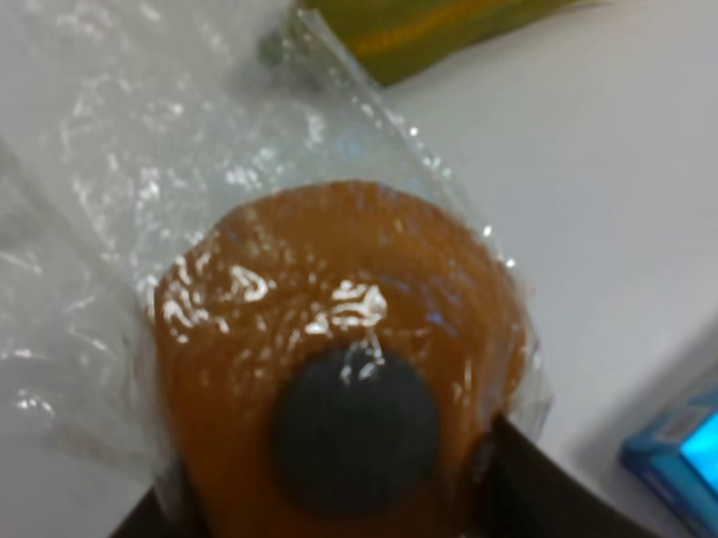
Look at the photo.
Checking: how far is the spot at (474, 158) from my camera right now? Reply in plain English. The photo places the spot at (474, 158) at a depth of 0.273 m.
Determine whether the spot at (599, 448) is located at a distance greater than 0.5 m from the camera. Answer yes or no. No
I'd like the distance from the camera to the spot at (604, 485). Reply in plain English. The spot at (604, 485) sits 0.251 m from the camera.
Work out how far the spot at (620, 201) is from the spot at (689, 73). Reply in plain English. The 3D distance between the spot at (620, 201) and the spot at (689, 73) comes to 0.062 m.
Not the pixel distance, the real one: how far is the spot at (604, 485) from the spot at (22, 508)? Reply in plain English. The real-world distance between the spot at (604, 485) and the spot at (22, 508) is approximately 0.200 m.
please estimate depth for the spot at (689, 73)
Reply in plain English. In camera coordinates, the spot at (689, 73) has a depth of 0.284 m.
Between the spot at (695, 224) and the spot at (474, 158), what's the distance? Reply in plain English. The 3D distance between the spot at (695, 224) and the spot at (474, 158) comes to 0.088 m.
